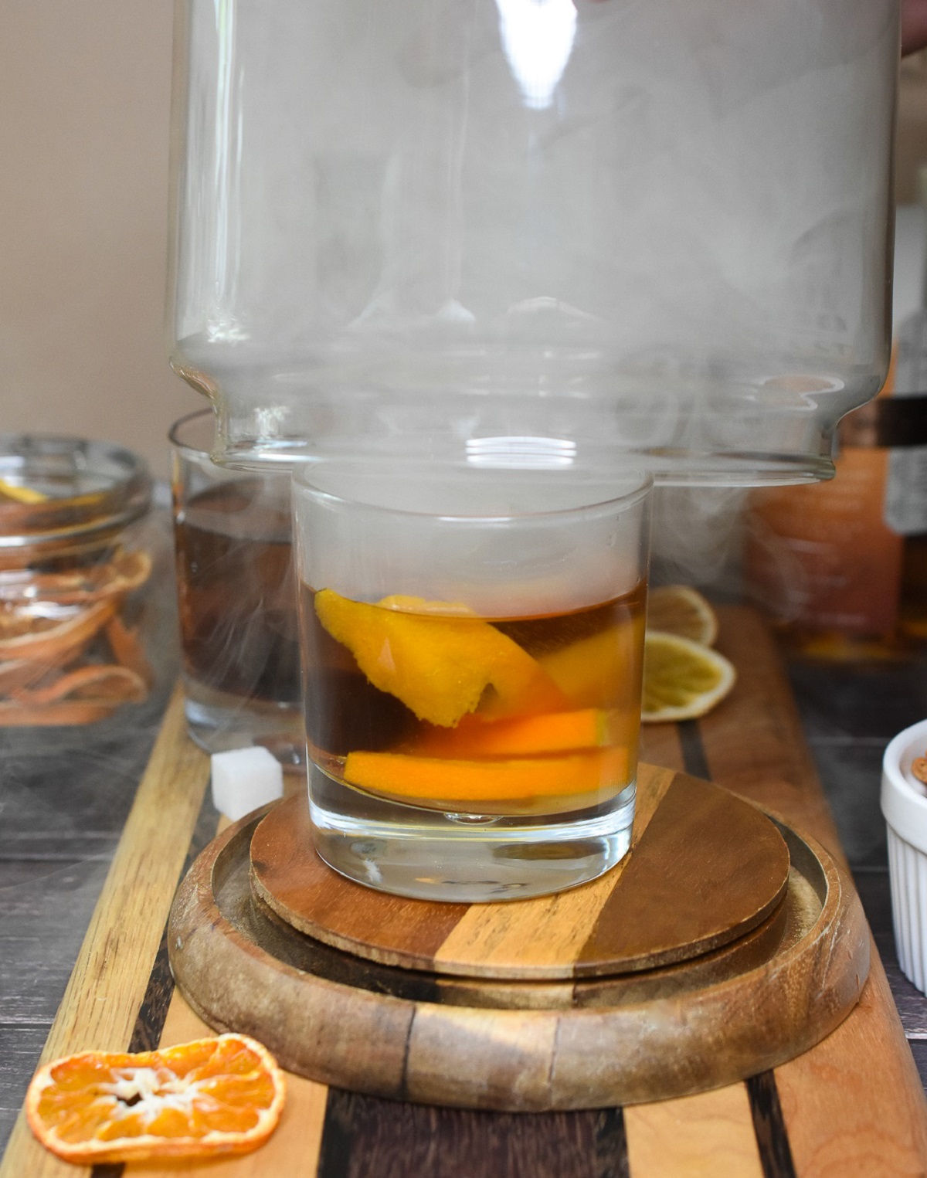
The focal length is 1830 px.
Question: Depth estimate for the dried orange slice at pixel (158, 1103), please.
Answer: 37.4 centimetres

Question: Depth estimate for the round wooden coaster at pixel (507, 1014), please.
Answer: 38.2 centimetres

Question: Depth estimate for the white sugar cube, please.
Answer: 51.1 centimetres

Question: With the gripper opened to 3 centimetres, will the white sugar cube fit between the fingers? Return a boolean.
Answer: true

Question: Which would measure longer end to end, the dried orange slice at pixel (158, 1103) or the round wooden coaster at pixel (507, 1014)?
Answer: the round wooden coaster

